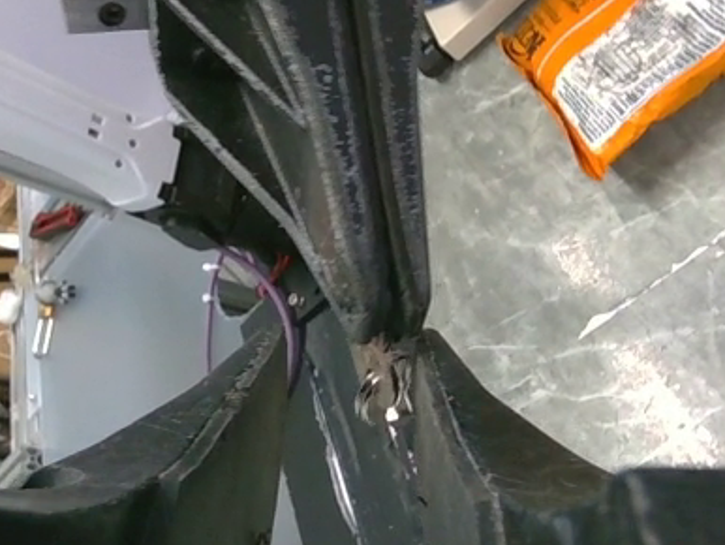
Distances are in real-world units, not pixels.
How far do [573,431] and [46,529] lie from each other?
41.7cm

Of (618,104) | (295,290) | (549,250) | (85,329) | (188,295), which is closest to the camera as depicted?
(618,104)

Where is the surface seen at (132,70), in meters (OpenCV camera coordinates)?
(-0.260, -0.229, 0.831)

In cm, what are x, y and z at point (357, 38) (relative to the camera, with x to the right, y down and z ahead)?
(-0.1, -3.8, 11.8)

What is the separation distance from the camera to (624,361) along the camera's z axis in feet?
1.372

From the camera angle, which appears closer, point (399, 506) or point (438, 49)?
point (399, 506)

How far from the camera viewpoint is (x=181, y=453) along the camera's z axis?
0.084 metres

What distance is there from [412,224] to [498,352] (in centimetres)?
37.1

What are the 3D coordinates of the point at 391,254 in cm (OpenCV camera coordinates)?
(0.5, -0.3, 12.3)

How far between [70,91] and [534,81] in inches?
12.07

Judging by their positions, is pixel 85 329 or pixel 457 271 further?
pixel 85 329

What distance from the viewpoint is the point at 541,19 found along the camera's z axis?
1.596 ft

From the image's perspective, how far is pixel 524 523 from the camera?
43 mm

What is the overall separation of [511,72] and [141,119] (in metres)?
0.271

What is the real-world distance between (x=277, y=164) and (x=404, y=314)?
0.145ft

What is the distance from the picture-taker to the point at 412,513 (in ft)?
1.603

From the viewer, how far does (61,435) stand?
2.860 ft

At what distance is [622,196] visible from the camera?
1.462 ft

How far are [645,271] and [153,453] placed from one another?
387 mm

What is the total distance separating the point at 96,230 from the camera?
955mm

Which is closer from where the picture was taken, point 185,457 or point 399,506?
point 185,457

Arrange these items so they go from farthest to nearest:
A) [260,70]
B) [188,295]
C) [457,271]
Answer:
1. [188,295]
2. [457,271]
3. [260,70]

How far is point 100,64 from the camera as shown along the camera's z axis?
80.3cm
